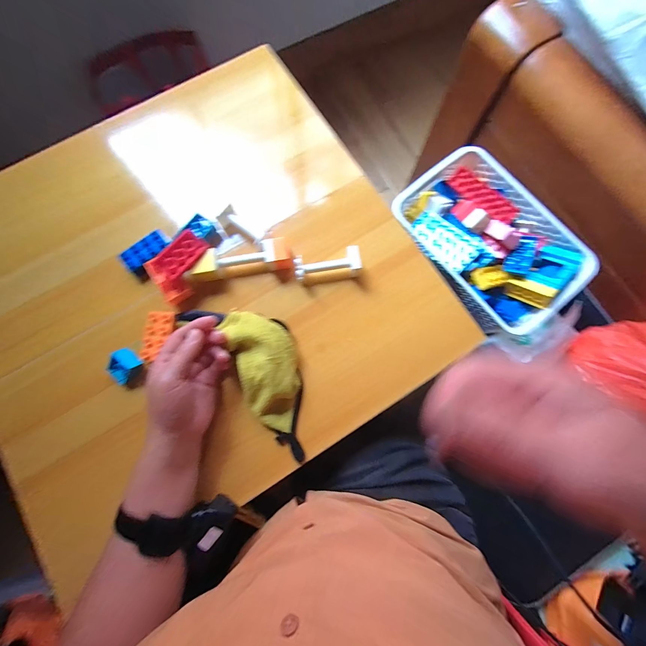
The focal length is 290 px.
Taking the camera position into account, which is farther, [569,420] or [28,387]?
[28,387]

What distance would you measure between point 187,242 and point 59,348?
22.2 cm

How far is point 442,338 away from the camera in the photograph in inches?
15.10

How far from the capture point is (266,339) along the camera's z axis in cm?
34.5

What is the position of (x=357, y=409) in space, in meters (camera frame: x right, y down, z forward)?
(0.044, 0.110, 0.374)

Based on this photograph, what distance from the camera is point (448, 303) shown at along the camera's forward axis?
392 mm

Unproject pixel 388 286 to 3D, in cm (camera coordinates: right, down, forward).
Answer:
(9.1, -5.0, 40.4)

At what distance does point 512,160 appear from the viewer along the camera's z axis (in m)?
0.609

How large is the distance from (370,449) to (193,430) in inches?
8.93

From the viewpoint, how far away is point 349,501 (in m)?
0.355

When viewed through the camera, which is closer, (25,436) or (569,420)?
(569,420)

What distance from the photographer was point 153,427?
0.960ft

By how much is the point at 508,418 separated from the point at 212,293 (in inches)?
14.37

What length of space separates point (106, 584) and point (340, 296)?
0.381 meters

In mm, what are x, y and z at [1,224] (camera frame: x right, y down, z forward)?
(-475, -146, 434)

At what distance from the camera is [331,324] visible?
39.5 centimetres

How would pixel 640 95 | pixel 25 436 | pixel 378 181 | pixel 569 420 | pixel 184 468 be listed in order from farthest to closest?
pixel 378 181 → pixel 640 95 → pixel 25 436 → pixel 184 468 → pixel 569 420

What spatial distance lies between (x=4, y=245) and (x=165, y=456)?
1.430ft

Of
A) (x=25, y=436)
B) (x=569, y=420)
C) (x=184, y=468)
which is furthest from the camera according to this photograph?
(x=25, y=436)

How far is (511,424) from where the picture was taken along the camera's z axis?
132 millimetres

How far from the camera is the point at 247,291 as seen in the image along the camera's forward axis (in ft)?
1.330

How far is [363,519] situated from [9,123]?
3.461 ft

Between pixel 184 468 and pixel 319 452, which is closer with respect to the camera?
pixel 184 468
